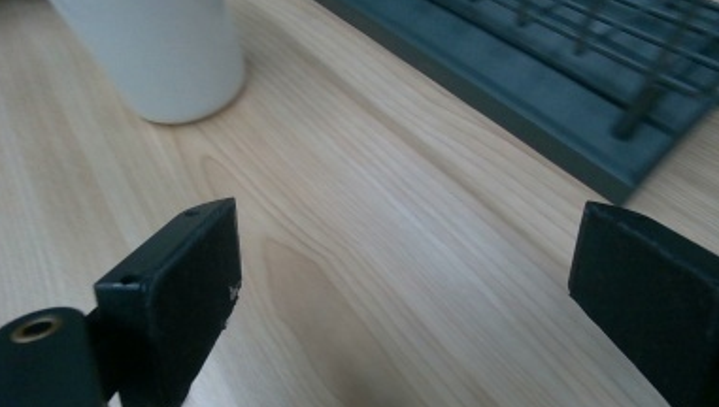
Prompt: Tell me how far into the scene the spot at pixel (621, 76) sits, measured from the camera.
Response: around 17.8 centimetres

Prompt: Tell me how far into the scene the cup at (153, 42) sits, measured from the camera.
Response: around 17.1 centimetres

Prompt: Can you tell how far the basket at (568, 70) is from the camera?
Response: around 18.6 centimetres

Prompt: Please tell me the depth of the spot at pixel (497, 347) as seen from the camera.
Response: around 14.0 centimetres

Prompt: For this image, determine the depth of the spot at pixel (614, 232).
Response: around 7.9 centimetres

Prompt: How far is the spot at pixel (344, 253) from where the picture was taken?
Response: around 16.4 centimetres

